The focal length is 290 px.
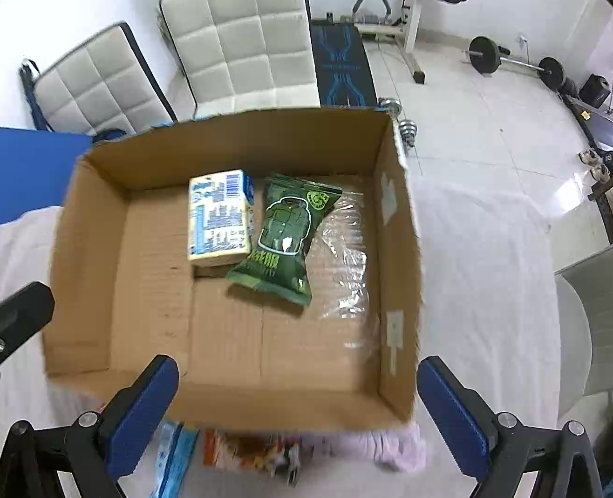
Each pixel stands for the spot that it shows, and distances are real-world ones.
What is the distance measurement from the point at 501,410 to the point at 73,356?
483mm

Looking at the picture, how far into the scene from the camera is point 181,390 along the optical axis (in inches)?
9.41

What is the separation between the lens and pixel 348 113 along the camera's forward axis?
23.3 cm

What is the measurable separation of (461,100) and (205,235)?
5.487 ft

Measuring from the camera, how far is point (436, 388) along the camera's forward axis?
85mm

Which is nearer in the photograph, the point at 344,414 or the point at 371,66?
the point at 344,414

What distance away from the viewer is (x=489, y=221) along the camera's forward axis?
30.5 cm

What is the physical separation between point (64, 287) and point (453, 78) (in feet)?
6.566

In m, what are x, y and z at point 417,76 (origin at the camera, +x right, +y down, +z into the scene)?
(0.638, -1.006, 1.348)

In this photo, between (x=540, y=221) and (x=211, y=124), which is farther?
(x=540, y=221)

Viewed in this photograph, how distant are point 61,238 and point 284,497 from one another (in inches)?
14.43

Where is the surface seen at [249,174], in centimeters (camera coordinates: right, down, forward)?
(-6.5, -8.7, 32.2)

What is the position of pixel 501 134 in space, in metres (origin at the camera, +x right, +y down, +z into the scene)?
(1.079, -0.662, 1.235)

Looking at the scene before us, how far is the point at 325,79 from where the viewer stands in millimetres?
1165

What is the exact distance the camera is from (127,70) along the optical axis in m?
0.576

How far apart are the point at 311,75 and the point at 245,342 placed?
2.673ft

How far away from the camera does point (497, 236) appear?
298 millimetres

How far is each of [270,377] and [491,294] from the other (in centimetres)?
26.0

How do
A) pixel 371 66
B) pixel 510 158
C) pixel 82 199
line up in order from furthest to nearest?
pixel 371 66 > pixel 510 158 > pixel 82 199

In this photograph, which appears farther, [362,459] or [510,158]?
[510,158]

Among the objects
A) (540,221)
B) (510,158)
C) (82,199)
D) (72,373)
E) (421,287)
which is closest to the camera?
(421,287)

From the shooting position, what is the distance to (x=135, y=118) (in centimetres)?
72.4

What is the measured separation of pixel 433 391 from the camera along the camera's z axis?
0.087 m
